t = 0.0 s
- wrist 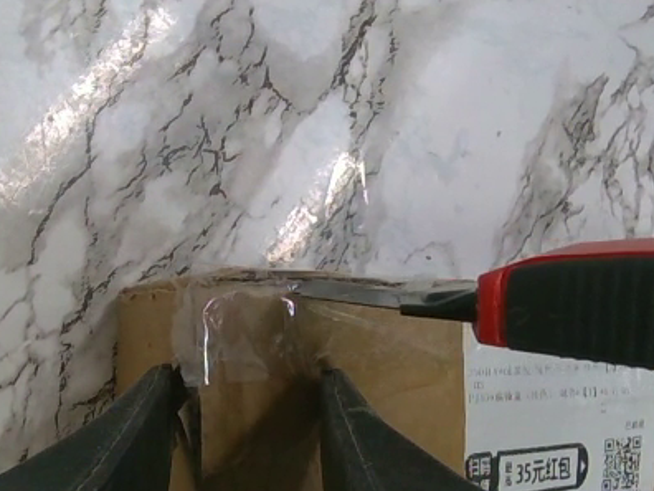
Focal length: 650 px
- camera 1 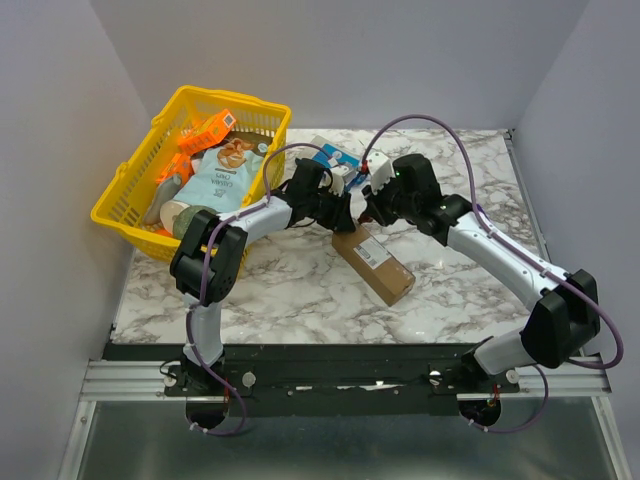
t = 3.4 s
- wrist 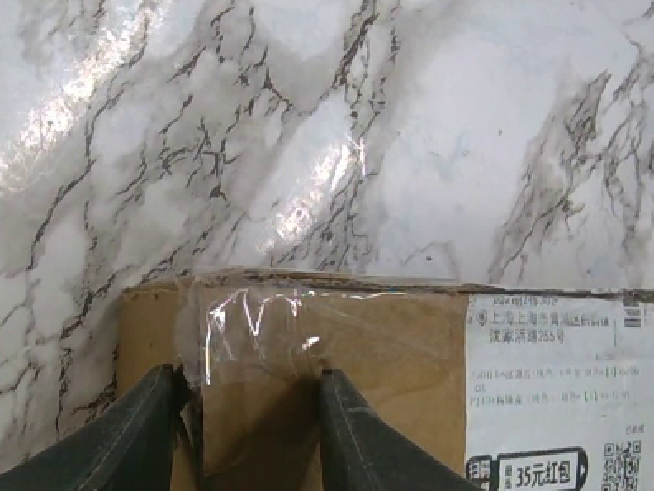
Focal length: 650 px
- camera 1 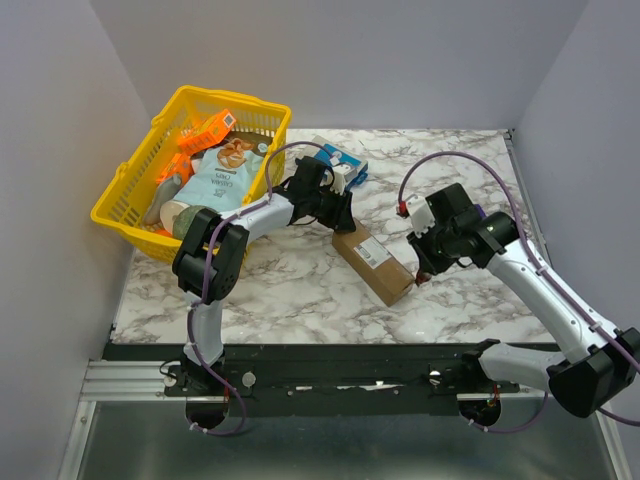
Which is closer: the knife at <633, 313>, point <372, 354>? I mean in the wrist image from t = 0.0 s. That would be the knife at <633, 313>.
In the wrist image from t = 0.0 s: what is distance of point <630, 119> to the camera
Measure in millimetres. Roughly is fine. Estimated at 324 mm.
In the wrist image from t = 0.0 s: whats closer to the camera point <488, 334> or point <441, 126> The nearer one is point <488, 334>.
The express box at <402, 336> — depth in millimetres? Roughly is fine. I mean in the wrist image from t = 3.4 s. The express box at <402, 336> sits about 160 mm away.
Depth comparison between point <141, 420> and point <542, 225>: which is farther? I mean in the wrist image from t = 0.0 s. Point <542, 225> is the farther one.
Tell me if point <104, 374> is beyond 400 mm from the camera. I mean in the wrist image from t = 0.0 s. Nope.
